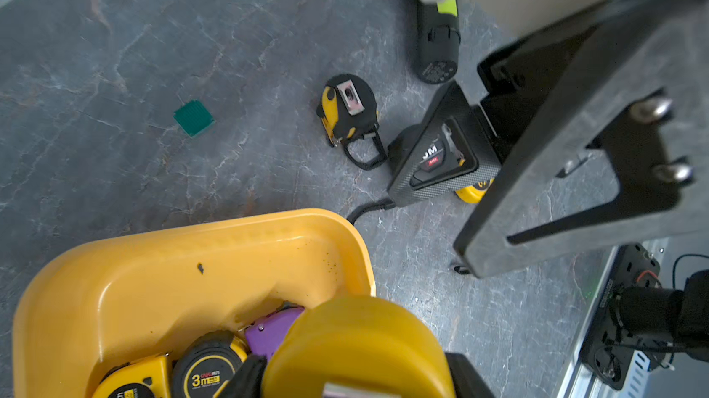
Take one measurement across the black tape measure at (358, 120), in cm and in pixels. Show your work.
True span ≈ 5.8 cm
Edge pixels: (325, 129), (377, 116)
Apparent span = √((377 − 325)² + (129 − 116)²) = 54 px
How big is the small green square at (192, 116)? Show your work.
True span ≈ 3.0 cm
Edge pixels: (184, 105), (203, 130)
Apparent span = √((203 − 184)² + (130 − 105)²) = 31 px
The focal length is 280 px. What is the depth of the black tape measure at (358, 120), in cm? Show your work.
Depth = focal length × true span ÷ apparent span = 280 × 5.8 ÷ 54 = 30.1 cm
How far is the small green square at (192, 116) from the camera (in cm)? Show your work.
Depth = focal length × true span ÷ apparent span = 280 × 3.0 ÷ 31 = 27.1 cm
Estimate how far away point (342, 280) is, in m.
0.30
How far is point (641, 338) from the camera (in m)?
0.38
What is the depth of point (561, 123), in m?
0.08
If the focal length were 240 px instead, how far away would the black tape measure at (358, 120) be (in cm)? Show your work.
Depth = focal length × true span ÷ apparent span = 240 × 5.8 ÷ 54 = 25.8 cm
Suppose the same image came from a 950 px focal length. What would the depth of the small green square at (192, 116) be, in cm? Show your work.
Depth = focal length × true span ÷ apparent span = 950 × 3.0 ÷ 31 = 91.9 cm
